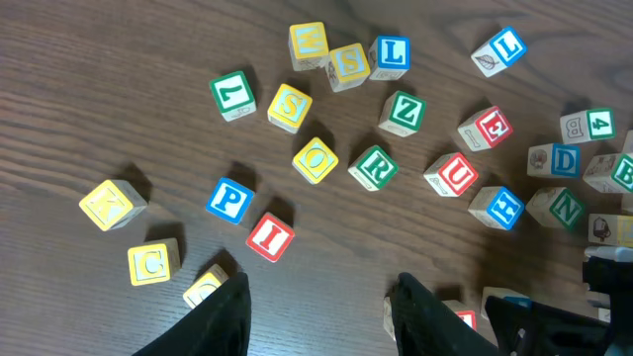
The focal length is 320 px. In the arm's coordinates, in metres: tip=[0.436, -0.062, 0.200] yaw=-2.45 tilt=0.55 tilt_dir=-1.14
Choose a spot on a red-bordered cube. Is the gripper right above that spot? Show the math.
Red-bordered cube: pixel (271, 236)
Going straight down, the gripper lands at: (285, 234)
Gap right in the picture ≈ -0.011 m
Gap up in the picture ≈ -0.002 m
Picture right, in the arm's axes = (cos(yaw), sin(yaw)) = (cos(-2.45), sin(-2.45)) = (-0.770, -0.638)
Picture up, in the arm's axes = (-sin(yaw), cos(yaw)) = (0.638, -0.770)
Move = gap right * picture right + gap up * picture up = -0.011 * (-0.770, -0.638) + (-0.002) * (0.638, -0.770) = (0.007, 0.009) m
Goal = tip + move = (0.436, -0.062) + (0.007, 0.009) = (0.443, -0.053) m
Length of the move = sqrt(0.007^2 + 0.009^2) = 0.011 m
Lined up (within 0.02 m)? 0.011 < 0.02, so yes
